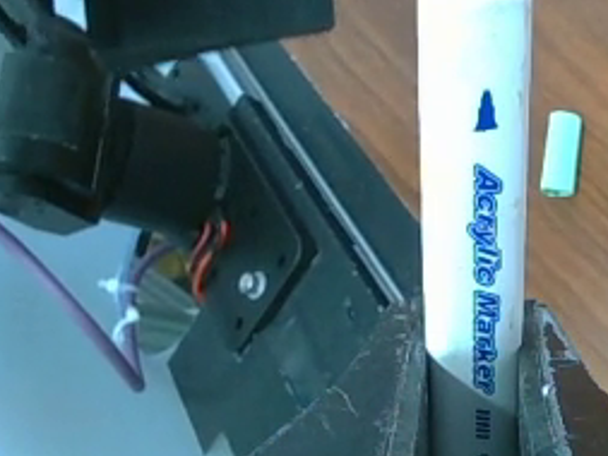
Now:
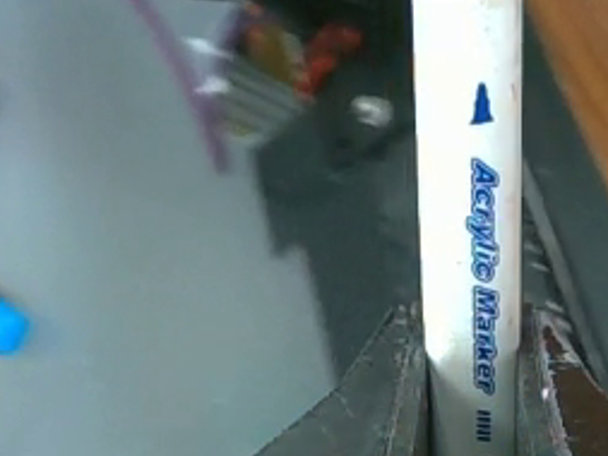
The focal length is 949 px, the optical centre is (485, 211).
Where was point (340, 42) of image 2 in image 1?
[216, 237]
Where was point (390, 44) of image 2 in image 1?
[255, 224]
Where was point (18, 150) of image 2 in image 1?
out of view
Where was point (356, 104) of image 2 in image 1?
[242, 284]
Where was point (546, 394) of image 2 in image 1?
on the gripper
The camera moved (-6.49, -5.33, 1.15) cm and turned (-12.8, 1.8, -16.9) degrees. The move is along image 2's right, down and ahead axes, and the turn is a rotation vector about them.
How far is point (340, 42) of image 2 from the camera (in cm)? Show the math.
In image 1: (216, 237)
Lens distortion: small
Corrected for the turn = (216, 237) rotated by (12.8, -1.8, 16.9) degrees = (212, -63)
Disparity in x = 212 - 340 = -128 px
Pixels from centre = 212 - 485 = -273 px
Depth = (focal length * move right - pixels from centre * move ahead) / disparity = (949 * (-6.49) - (-273) * 1.15) / (-128) = (-6159.01 - (-313.95)) / (-128) = -5845.06 / (-128) = 45.7 cm
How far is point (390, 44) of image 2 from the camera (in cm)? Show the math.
In image 1: (255, 224)
Lens distortion: small
Corrected for the turn = (255, 224) rotated by (12.8, -1.8, 16.9) degrees = (254, -64)
Disparity in x = 254 - 390 = -136 px
Pixels from centre = 254 - 485 = -231 px
Depth = (focal length * move right - pixels from centre * move ahead) / disparity = (949 * (-6.49) - (-231) * 1.15) / (-136) = (-6159.01 - (-265.65)) / (-136) = -5893.36 / (-136) = 43.3 cm
